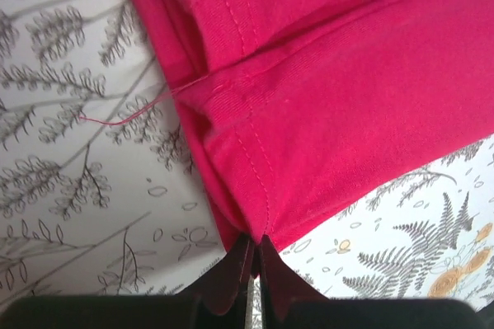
Is the gripper currently to the right of the pink tee near 330,107, so that it must move left?
[a] No
[b] Yes
Answer: a
if the hand moves 5 cm straight ahead, does it still fall short of the pink tee near 330,107
[a] Yes
[b] No
Answer: b
